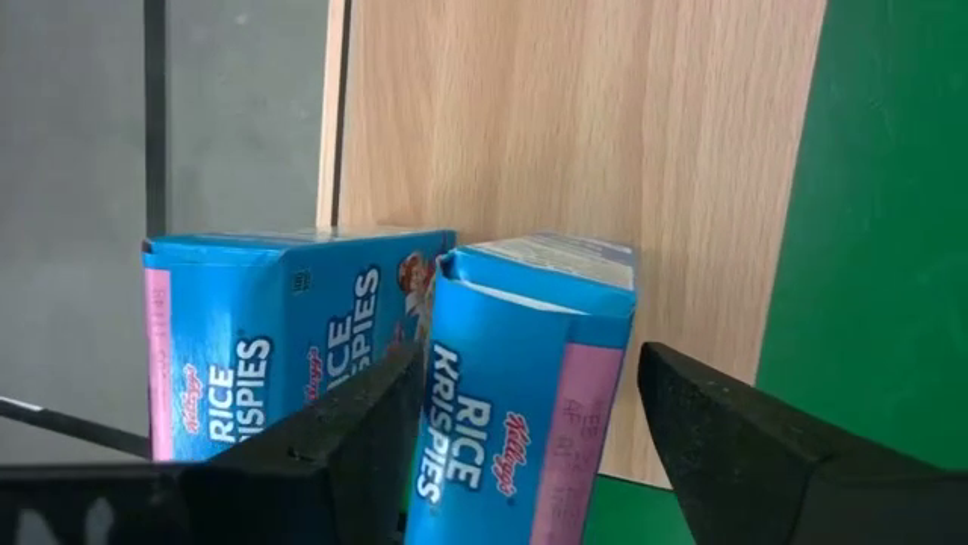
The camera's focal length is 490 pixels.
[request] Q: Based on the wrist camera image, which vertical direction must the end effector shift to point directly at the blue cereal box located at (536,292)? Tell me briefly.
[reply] Up, in the camera frame.
